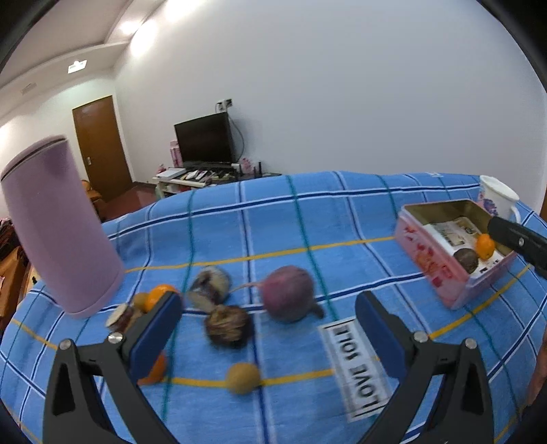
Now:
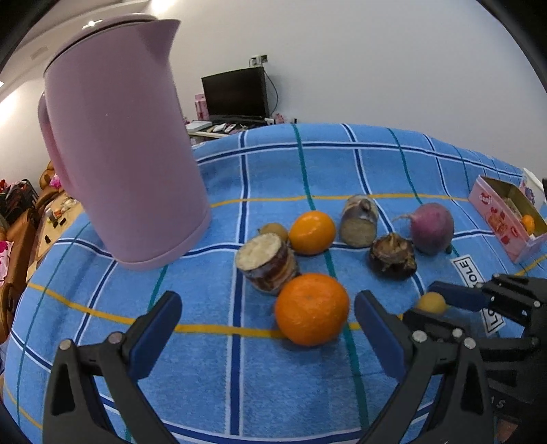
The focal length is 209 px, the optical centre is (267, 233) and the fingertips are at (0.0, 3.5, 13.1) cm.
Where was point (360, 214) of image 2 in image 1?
[197, 287]
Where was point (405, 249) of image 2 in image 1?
[229, 322]
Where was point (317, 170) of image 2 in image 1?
[202, 237]
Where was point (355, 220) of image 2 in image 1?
[192, 292]
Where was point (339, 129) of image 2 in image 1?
[230, 192]
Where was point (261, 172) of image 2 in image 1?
[160, 241]
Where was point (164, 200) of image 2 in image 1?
[79, 273]
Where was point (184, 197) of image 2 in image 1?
[93, 269]
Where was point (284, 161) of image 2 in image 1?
[177, 230]
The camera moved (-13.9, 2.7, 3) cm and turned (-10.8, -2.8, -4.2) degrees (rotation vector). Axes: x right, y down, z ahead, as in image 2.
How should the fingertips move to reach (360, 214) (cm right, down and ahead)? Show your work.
Match in image 1: (197, 287)
Lens distortion: too large to triangulate
Depth ≈ 16.5 cm
Right of the camera ≈ 7.9 cm
Down from the camera ≈ -1.6 cm
Offset = (right, down, depth) - fingertips = (7.9, -1.6, 16.5) - (0.0, 3.5, 13.1) = (7.9, -5.1, 3.4) cm
Between the fingers? no
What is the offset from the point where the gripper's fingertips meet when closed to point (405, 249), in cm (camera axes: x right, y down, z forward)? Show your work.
Match in image 1: (229, 322)
Lens distortion: too large to triangulate
Depth ≈ 14.4 cm
Right of the camera ≈ 11.2 cm
Down from the camera ≈ 1.3 cm
Offset = (right, down, depth) - fingertips = (11.2, 1.3, 14.4) - (0.0, 3.5, 13.1) = (11.2, -2.2, 1.3) cm
Between the fingers? no
